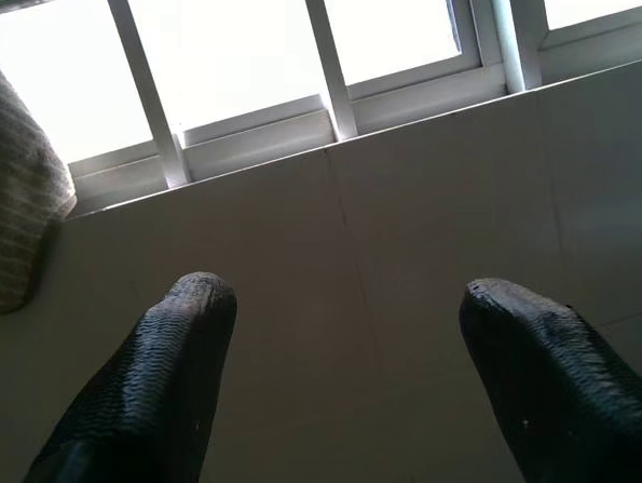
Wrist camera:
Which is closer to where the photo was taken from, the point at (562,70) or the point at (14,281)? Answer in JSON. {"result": "point at (14,281)"}
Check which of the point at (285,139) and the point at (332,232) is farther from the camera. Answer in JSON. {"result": "point at (285,139)"}
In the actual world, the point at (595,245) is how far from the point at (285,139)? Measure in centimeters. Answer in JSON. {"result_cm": 31.3}
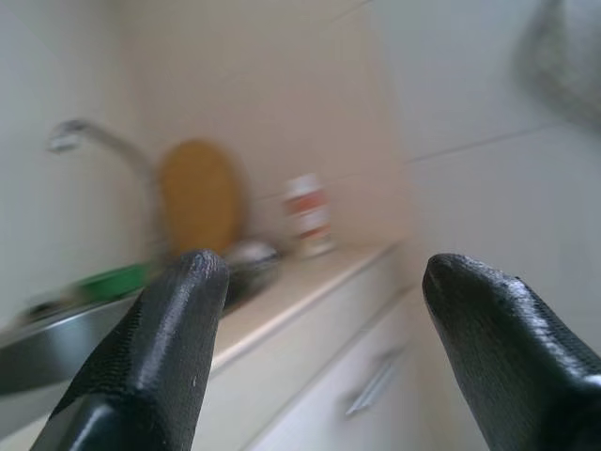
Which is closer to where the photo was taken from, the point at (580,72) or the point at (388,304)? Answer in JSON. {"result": "point at (580,72)"}
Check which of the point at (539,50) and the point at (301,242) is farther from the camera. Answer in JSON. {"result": "point at (301,242)"}
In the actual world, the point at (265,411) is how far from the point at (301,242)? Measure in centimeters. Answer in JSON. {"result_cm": 34.1}
